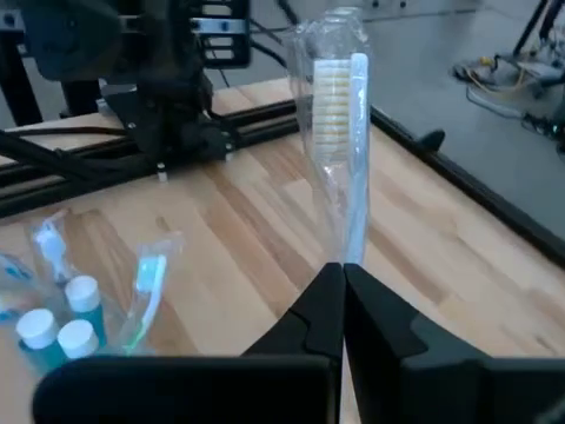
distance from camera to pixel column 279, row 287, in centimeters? 45.1 cm
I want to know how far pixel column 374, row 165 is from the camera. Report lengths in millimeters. 652 mm
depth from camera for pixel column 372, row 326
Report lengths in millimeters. 71 mm
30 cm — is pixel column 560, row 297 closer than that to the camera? Nope
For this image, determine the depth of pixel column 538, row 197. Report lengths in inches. 86.5 in
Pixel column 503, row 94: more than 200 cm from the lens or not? Yep
